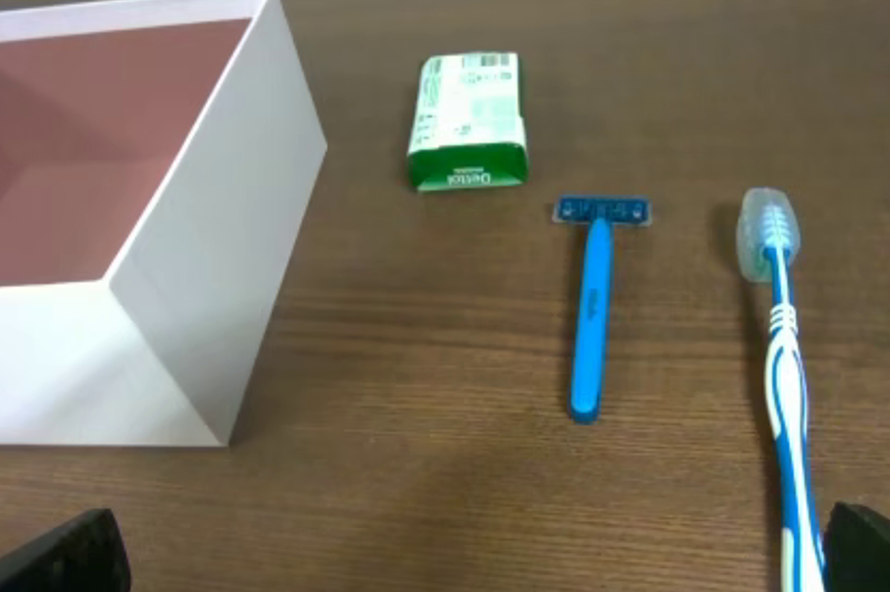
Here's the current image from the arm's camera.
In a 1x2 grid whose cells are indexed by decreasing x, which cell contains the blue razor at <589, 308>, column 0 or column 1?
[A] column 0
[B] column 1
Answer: A
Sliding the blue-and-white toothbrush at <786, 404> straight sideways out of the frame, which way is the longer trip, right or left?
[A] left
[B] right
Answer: A
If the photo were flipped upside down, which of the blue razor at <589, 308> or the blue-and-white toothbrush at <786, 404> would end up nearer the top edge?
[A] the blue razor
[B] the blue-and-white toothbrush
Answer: B
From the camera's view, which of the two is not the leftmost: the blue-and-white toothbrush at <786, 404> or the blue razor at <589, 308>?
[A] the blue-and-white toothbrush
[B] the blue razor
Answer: A
